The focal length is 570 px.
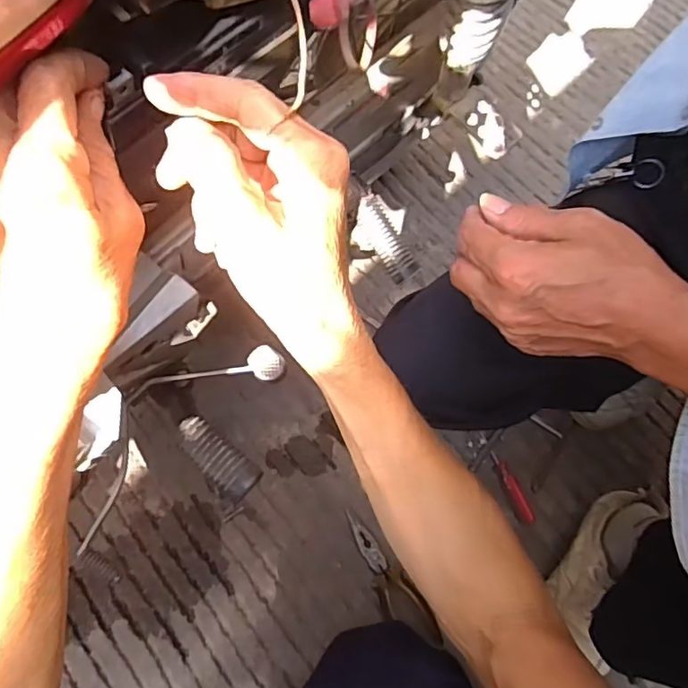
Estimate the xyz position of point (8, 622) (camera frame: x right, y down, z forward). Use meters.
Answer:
(-0.141, 0.118, 0.226)

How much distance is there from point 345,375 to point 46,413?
13.3cm

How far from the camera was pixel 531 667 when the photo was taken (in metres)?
0.28

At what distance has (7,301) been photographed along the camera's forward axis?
23.1 cm

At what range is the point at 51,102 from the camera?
0.696 feet

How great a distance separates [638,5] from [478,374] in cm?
104.9

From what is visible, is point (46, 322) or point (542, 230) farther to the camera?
point (542, 230)

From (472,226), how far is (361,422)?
0.15m

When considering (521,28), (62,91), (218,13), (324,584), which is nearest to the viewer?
(62,91)

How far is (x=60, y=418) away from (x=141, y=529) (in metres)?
0.53

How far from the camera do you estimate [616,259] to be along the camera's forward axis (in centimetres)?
31.3

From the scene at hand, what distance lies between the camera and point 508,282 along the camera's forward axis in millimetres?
331

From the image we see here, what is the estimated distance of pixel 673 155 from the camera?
1.904 ft

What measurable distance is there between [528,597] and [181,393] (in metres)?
0.43

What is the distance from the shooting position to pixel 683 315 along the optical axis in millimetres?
306

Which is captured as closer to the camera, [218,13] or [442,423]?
[218,13]

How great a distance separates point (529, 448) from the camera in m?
0.78

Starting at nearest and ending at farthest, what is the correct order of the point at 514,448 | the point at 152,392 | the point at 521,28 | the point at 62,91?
the point at 62,91, the point at 152,392, the point at 514,448, the point at 521,28

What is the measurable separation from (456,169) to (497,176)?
6.9 centimetres

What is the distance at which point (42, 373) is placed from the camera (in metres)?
0.24

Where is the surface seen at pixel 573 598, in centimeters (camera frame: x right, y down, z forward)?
(25.8, 29.0, 64.3)

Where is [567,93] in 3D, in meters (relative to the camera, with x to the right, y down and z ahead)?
(0.402, -0.451, 1.078)
